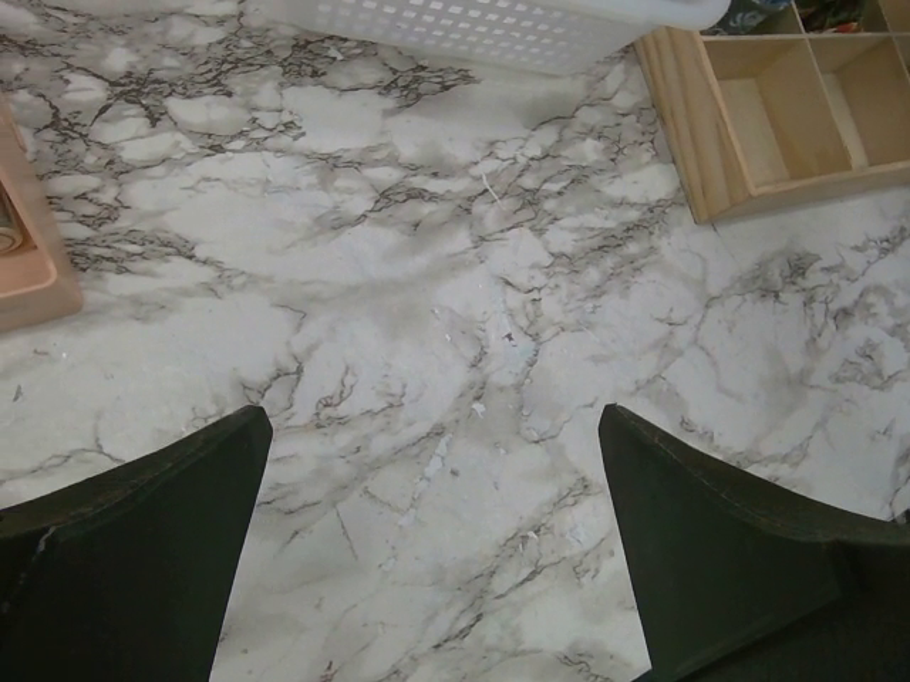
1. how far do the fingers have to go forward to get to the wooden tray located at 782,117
approximately 34.0 cm
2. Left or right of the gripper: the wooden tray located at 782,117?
right
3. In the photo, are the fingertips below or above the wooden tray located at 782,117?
below
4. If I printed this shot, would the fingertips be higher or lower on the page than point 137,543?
higher
